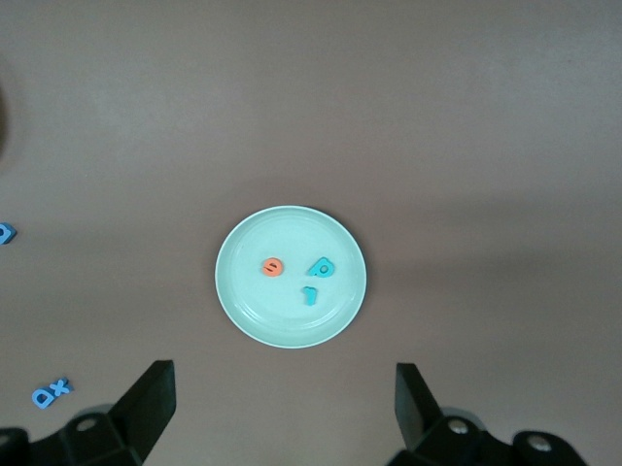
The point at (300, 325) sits 52.6 cm from the camera.
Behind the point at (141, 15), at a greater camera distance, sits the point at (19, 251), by 7.6 cm.
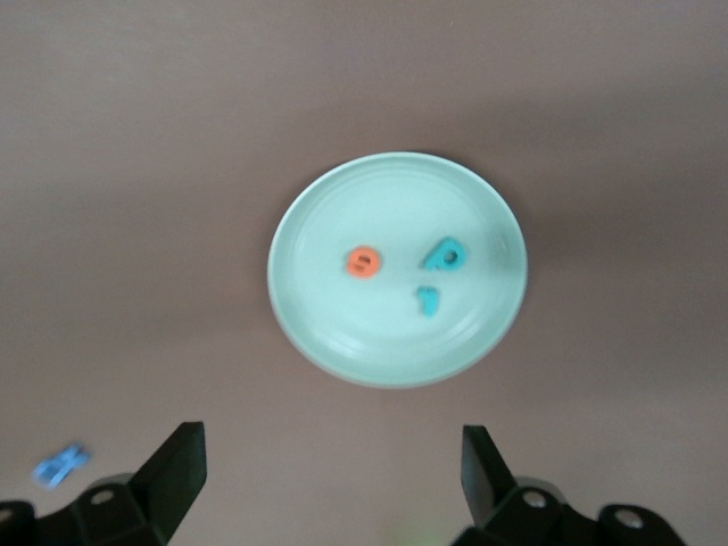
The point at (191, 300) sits 38.2 cm from the camera.
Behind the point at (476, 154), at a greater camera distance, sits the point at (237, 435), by 12.6 cm.
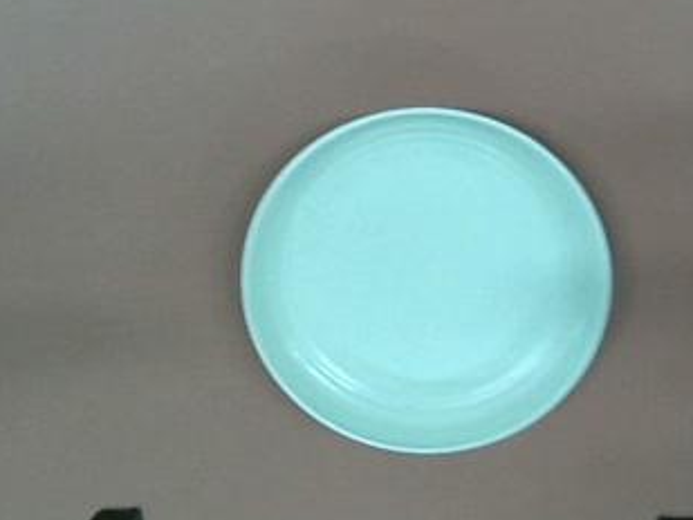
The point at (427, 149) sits 46.2 cm from the camera.
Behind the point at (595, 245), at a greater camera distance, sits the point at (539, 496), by 7.4 cm.
